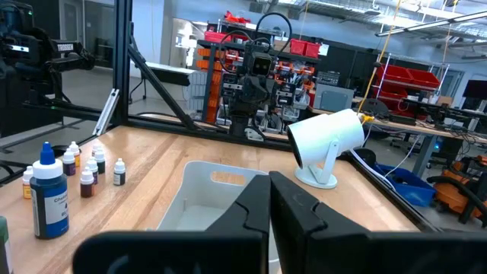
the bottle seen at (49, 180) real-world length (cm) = 11.9
